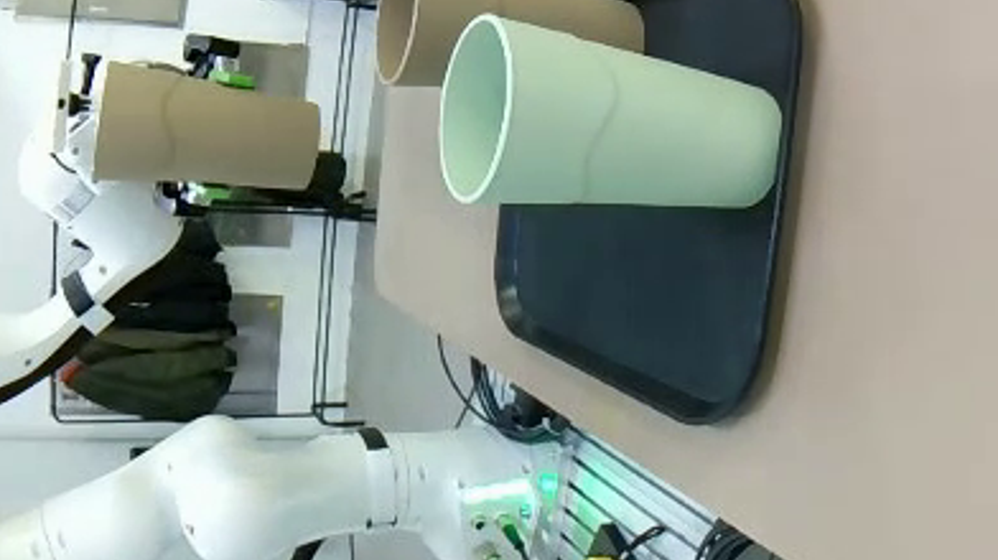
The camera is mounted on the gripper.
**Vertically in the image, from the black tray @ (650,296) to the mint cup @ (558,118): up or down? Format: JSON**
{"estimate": "up"}

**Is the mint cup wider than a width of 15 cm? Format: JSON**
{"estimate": false}

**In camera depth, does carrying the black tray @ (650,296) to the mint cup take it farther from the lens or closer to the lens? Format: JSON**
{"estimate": "closer"}

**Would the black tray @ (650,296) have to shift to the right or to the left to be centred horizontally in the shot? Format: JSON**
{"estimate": "left"}

